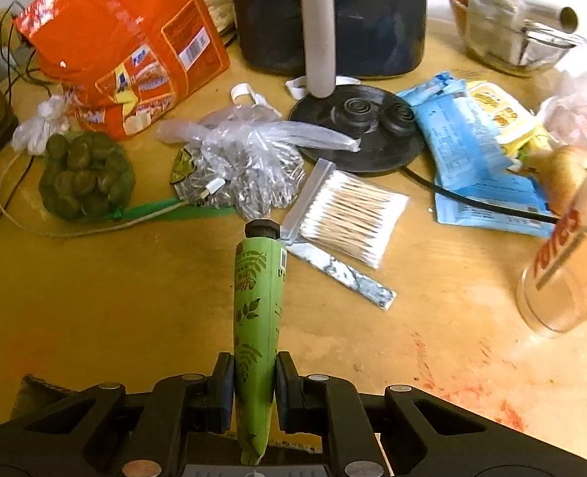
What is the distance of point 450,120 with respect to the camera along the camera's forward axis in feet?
1.146

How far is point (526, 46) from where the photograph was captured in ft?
1.316

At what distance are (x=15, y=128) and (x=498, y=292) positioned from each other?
71.4cm

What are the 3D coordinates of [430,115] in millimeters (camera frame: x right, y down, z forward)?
(143, -128, 362)

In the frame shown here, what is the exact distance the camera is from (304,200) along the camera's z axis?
336 millimetres

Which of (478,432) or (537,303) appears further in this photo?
(537,303)

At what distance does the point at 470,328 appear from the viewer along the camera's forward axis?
277 mm

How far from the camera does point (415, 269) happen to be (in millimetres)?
310

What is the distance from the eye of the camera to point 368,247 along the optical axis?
0.300 metres

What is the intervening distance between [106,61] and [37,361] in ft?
1.004

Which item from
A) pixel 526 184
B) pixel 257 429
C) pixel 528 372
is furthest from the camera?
pixel 526 184

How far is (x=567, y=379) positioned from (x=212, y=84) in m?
0.528

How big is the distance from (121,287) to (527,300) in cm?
35.4

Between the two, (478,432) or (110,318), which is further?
(110,318)

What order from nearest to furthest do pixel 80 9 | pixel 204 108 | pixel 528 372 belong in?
1. pixel 528 372
2. pixel 80 9
3. pixel 204 108

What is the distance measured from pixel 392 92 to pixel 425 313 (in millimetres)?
266

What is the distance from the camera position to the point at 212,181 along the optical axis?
0.350 meters

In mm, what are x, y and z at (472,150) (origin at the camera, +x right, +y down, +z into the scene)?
(172, -86, 329)

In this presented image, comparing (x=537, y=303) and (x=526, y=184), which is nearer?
(x=537, y=303)

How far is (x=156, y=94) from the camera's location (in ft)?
1.333

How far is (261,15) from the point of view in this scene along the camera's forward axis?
0.406 metres

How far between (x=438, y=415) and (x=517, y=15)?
0.490m

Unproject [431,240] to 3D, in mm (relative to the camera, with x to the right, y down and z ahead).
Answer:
(123, 0, 325)
